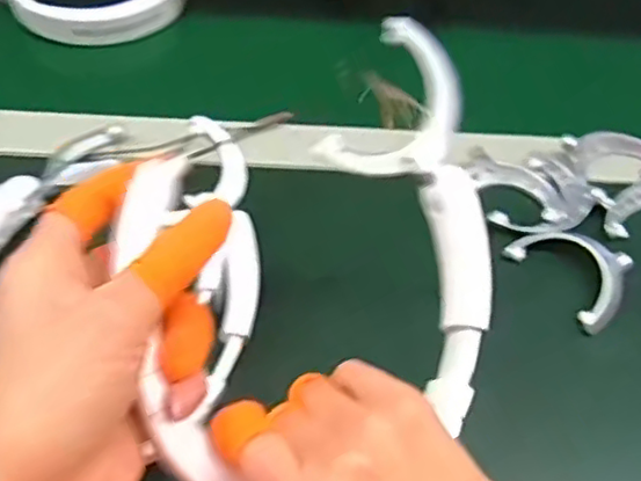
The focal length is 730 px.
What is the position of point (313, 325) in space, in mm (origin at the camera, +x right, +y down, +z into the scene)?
(-4, 50, 433)

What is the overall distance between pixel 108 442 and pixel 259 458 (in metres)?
0.05

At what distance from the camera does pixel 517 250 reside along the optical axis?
44.6 centimetres

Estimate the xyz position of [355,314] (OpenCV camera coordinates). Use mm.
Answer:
(21, 43, 431)

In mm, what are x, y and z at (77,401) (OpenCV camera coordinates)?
(-69, 46, 218)

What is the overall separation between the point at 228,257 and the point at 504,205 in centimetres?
18.9

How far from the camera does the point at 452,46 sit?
27.45 inches

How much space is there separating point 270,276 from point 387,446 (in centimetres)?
21.2

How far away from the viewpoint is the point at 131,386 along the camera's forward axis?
22.9 cm

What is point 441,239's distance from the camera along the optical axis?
0.33m

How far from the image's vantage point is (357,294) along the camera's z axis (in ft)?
1.43

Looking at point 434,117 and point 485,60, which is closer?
point 434,117

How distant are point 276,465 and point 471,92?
0.55m

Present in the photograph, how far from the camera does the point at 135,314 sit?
232 millimetres

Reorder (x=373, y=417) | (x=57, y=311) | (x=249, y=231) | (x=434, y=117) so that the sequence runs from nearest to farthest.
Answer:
1. (x=57, y=311)
2. (x=373, y=417)
3. (x=434, y=117)
4. (x=249, y=231)

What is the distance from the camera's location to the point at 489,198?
1.583ft

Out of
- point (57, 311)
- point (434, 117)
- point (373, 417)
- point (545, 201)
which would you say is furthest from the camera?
point (545, 201)

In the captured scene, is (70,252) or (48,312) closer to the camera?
(48,312)

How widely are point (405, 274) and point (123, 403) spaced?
230 mm

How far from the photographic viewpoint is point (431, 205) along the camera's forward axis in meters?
0.34

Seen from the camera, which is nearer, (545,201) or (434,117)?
(434,117)

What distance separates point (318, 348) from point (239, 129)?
172mm

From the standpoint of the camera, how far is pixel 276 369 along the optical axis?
42.4 cm
